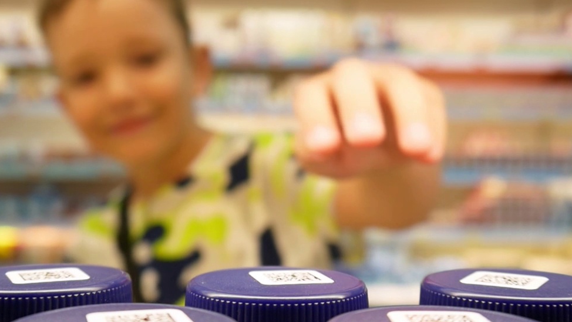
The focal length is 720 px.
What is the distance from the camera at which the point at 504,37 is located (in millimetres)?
3367

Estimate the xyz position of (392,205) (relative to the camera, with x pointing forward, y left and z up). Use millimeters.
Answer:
(1303, -193, -82)

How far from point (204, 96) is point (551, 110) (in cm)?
157

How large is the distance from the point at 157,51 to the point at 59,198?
7.20ft

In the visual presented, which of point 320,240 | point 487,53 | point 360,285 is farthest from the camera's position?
point 487,53

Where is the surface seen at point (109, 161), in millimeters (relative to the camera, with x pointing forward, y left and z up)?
(3428, 846, -4)

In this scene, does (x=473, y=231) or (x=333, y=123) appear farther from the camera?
(x=473, y=231)

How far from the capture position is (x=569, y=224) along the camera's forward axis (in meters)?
3.23

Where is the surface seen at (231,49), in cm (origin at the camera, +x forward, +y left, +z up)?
(329, 25, 51)

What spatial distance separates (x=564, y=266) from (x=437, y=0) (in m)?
1.40

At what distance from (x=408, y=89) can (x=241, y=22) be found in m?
2.57

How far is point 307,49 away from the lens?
10.7 ft

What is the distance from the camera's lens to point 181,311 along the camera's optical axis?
479mm

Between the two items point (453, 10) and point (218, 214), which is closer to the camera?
point (218, 214)

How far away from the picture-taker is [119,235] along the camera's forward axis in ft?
5.44

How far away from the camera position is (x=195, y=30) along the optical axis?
3426mm

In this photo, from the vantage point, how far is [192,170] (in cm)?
170

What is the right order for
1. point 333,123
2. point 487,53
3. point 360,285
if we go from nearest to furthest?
point 360,285, point 333,123, point 487,53

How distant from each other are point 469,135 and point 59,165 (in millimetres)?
1991

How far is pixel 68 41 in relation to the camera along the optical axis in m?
1.63

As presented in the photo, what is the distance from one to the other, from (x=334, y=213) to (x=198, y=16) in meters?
2.38

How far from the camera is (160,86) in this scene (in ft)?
5.28

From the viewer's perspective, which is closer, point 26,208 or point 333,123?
point 333,123
